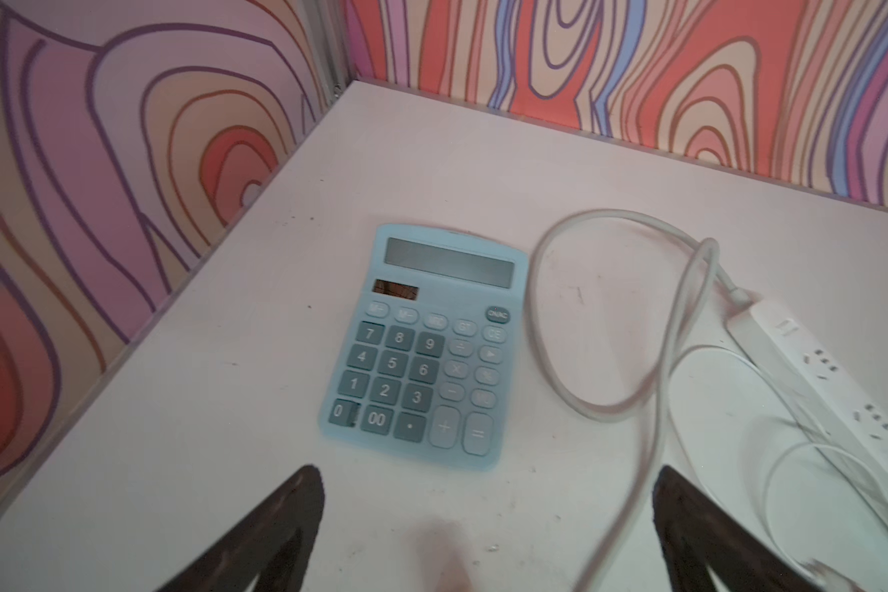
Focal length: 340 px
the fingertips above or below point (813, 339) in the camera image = below
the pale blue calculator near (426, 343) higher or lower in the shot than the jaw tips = higher
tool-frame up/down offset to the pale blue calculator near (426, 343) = 1.7 in down
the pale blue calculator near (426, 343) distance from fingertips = 5.6 in
